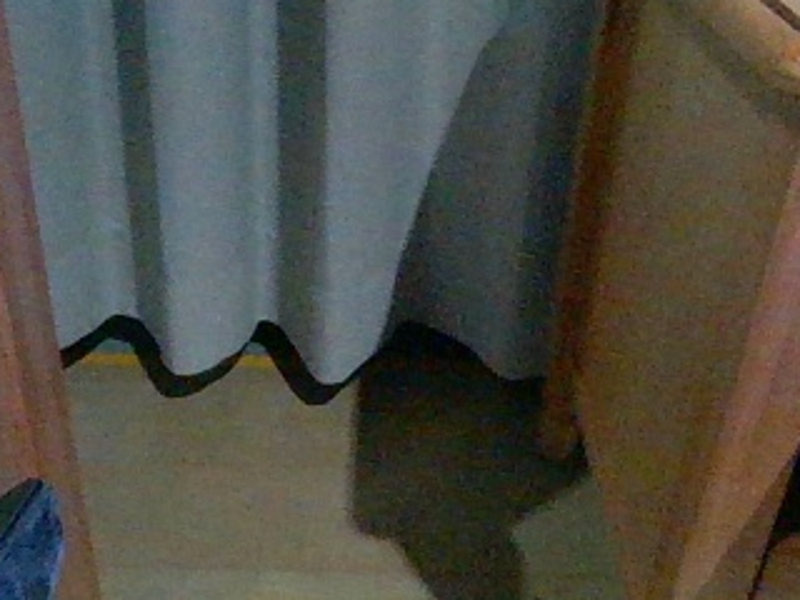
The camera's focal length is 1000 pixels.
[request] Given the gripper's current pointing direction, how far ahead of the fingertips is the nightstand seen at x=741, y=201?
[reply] About 0.306 m, forward only.
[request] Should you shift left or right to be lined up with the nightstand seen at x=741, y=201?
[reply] Right, as far as I can tell.
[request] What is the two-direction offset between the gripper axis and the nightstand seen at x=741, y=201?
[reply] It's 0.149 m to the right and 0.097 m down in the gripper's frame.
